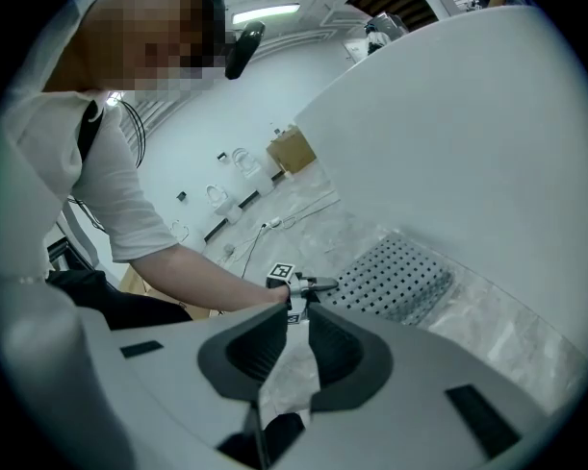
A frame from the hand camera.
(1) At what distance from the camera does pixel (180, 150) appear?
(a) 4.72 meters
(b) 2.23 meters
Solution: (b) 2.23 meters
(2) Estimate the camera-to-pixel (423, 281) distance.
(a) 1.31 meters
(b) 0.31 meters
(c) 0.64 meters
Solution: (b) 0.31 meters
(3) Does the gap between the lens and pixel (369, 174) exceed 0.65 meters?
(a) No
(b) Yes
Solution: (a) No
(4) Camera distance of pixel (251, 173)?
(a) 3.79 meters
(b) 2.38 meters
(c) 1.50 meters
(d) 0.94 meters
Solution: (b) 2.38 meters
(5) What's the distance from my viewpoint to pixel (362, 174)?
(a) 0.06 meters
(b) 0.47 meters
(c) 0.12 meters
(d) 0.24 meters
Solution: (b) 0.47 meters
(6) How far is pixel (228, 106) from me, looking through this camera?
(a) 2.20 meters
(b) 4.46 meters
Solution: (a) 2.20 meters
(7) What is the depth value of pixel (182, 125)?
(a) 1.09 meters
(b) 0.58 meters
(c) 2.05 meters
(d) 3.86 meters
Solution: (c) 2.05 meters
